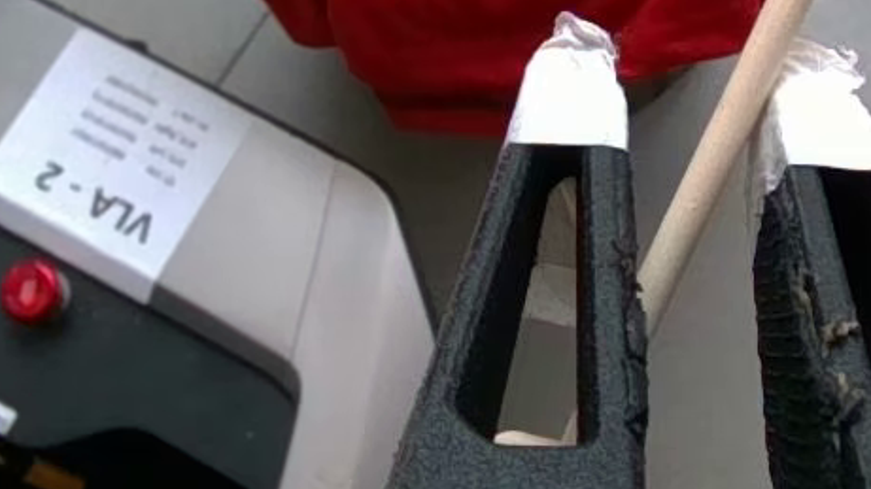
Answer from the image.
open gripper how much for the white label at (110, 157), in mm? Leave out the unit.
99
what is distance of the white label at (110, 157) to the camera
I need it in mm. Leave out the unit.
565
